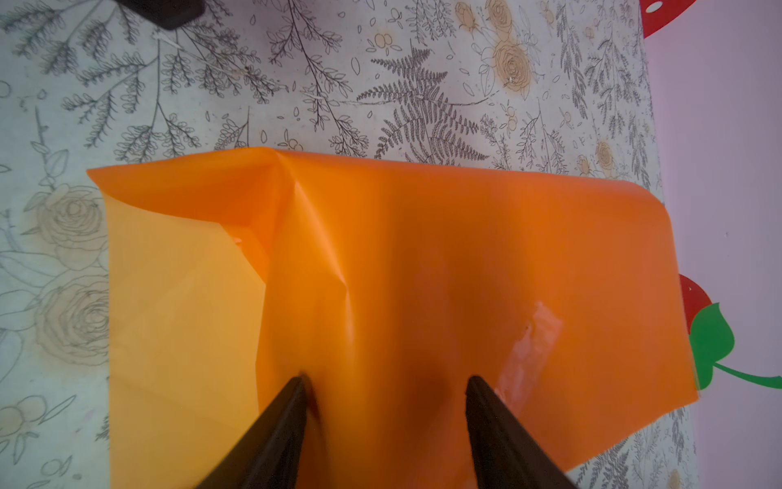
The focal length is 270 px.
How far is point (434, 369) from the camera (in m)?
0.094
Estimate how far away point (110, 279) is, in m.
0.123
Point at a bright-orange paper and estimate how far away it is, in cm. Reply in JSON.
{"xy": [436, 276], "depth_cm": 9.9}
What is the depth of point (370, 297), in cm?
8.7
